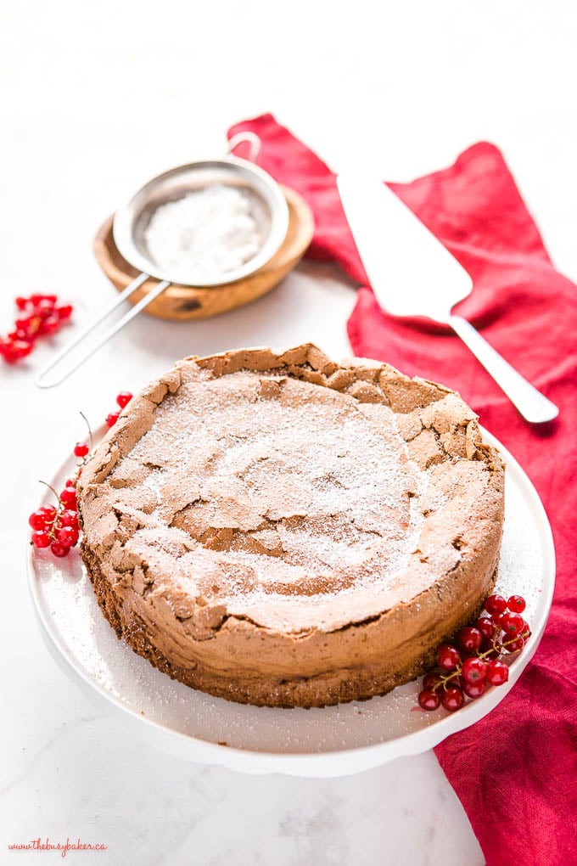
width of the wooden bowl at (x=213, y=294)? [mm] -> 117
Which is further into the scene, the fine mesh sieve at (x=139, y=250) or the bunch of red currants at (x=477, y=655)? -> fine mesh sieve
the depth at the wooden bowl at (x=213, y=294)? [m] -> 0.795
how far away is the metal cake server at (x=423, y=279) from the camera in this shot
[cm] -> 80.6
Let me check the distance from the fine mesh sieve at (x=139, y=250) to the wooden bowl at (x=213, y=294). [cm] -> 6.2
